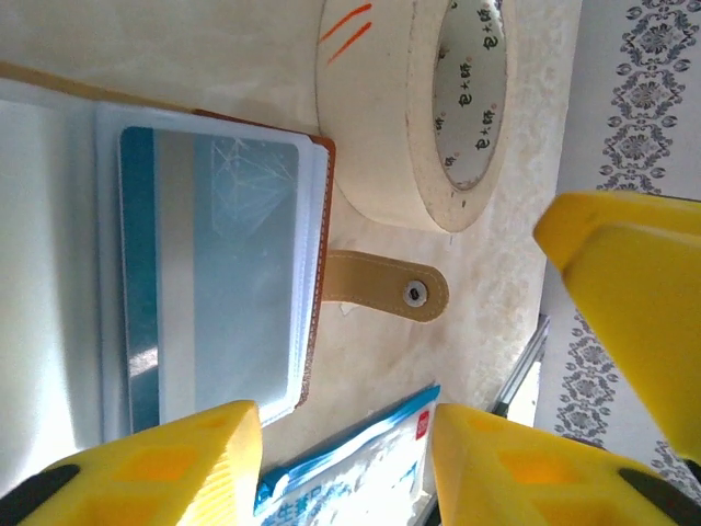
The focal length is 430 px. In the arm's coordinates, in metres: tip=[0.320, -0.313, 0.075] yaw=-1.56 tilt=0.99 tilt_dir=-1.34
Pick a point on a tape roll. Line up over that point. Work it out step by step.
Tape roll: pixel (414, 98)
Where the gripper would land: (204, 363)
Error right in the image: about 0.066 m
Error up in the image: about 0.072 m
Image right, in the arm's axes = (cos(yaw), sin(yaw)) = (cos(-1.56), sin(-1.56)) = (0.011, -1.000)
Image up, in the arm's axes = (-sin(yaw), cos(yaw)) = (1.000, 0.011)
Move = error right * image right + error up * image up = 0.066 * (0.011, -1.000) + 0.072 * (1.000, 0.011) = (0.073, -0.065) m
New position = tip + move = (0.320, -0.313) + (0.073, -0.065) = (0.393, -0.378) m
Length of the move = sqrt(0.073^2 + (-0.065)^2) = 0.098 m
Already lined up (within 0.02 m)? 0.098 >= 0.02, so no
